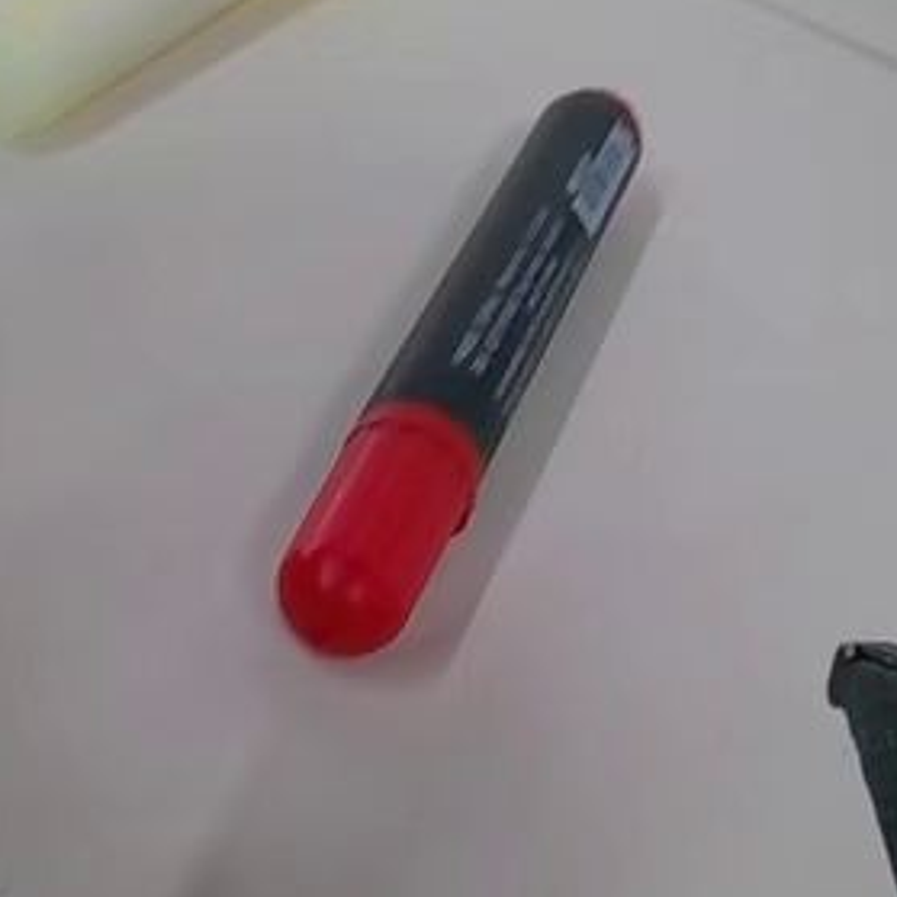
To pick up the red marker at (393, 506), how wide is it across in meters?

0.017 metres.

